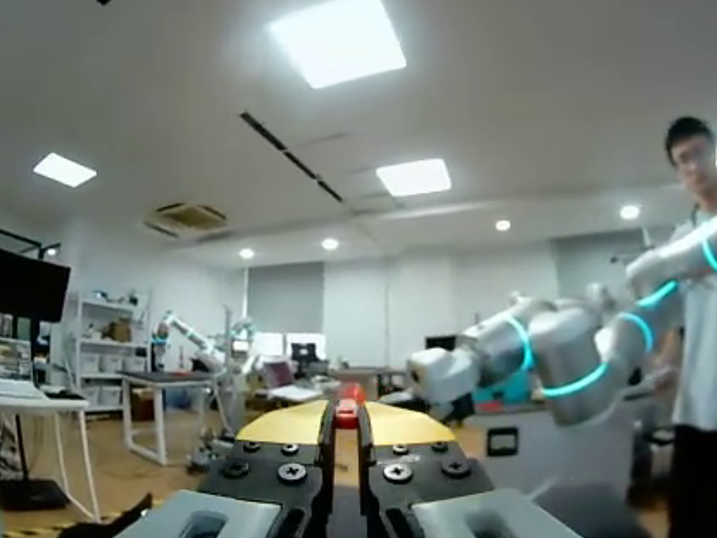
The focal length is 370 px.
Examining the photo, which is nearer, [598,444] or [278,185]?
[598,444]

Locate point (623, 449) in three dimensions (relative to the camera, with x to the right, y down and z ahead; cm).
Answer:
(125.6, 88.2, 124.5)

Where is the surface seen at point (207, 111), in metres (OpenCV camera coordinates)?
(-1.040, -1.075, 2.195)

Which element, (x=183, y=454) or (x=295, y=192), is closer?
(x=183, y=454)

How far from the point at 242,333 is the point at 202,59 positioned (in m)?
2.713

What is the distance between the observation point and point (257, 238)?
4688 millimetres

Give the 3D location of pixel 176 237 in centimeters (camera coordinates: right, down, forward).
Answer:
(-252.8, -41.8, 463.5)

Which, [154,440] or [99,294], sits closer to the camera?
[154,440]

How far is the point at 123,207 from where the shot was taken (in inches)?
143.80

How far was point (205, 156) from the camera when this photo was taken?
9.112 feet

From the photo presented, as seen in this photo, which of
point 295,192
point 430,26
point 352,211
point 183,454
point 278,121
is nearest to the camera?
point 430,26

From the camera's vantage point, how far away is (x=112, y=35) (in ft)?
4.408

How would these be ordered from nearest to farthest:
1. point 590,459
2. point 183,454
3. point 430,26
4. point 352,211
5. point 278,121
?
1. point 590,459
2. point 430,26
3. point 278,121
4. point 183,454
5. point 352,211

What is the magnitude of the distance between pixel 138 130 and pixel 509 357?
285.5 centimetres

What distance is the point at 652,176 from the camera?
305.0 cm

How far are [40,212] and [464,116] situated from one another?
5.125 m

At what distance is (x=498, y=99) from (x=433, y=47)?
2.267 ft

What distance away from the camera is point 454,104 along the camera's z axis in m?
2.245

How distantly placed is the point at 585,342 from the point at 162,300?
5500 millimetres

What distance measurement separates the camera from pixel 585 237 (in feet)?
15.203

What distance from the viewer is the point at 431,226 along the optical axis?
4376 millimetres

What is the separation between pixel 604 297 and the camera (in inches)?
65.85

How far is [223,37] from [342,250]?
12.673 ft
